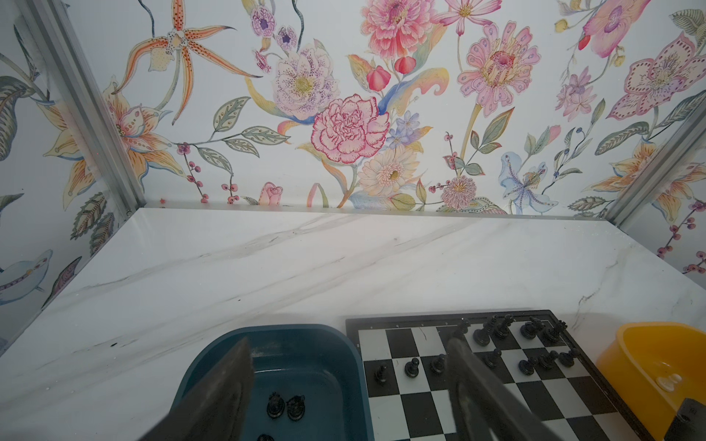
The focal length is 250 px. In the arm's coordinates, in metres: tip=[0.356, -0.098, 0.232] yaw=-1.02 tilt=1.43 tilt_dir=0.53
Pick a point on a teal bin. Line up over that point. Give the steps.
Teal bin: pixel (298, 335)
Where the gripper would land: below the picture
Offset right in the picture ≈ -0.034 m
Offset up in the picture ≈ 0.104 m
Picture right, in the arm's axes = (cos(yaw), sin(yaw)) = (cos(-1.02), sin(-1.02)) = (0.523, -0.852)
Picture up, in the arm's axes = (-sin(yaw), cos(yaw)) = (0.852, 0.523)
Move = offset right × picture right + offset up × picture up = -0.034 × (0.523, -0.852) + 0.104 × (0.852, 0.523) = (0.071, 0.083) m
New position = tip + move = (0.356, -0.098) + (0.071, 0.083) = (0.427, -0.015) m
Distance to move = √(0.071² + 0.083²) = 0.109 m
Lined up before the move (within 0.02 m)? 0.109 ≥ 0.02, so no
